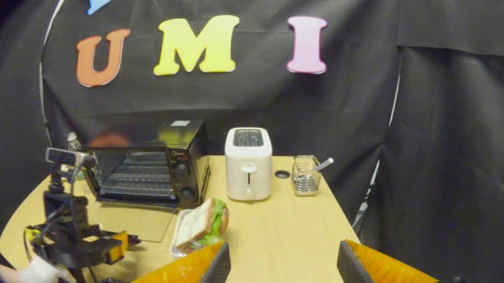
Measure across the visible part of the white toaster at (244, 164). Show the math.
Real size ≈ 11.7 cm
Edges: (225, 164), (271, 164)
Size in pixels = 271 - 225 = 46 px
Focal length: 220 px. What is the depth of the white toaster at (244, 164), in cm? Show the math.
Distance = focal length × real size / size in pixels = 220 × 11.7 / 46 = 56.0 cm
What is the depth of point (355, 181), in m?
1.09
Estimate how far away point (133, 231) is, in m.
0.43
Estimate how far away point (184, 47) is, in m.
0.74
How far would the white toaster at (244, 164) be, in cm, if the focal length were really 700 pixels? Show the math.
Distance = focal length × real size / size in pixels = 700 × 11.7 / 46 = 178.0 cm
